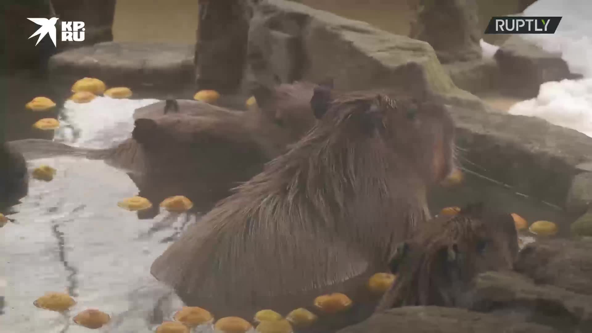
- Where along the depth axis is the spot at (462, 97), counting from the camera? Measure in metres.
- 2.36 m
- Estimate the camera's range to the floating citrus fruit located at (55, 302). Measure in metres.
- 2.21 m
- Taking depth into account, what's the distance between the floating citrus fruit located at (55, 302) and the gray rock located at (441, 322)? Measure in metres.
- 0.89 m
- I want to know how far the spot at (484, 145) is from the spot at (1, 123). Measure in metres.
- 1.23 m
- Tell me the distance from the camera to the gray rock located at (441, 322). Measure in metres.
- 1.92 m
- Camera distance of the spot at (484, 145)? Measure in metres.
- 2.33 m
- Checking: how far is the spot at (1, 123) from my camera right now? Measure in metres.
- 2.50 m
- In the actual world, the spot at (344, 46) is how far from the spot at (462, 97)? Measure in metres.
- 0.32 m
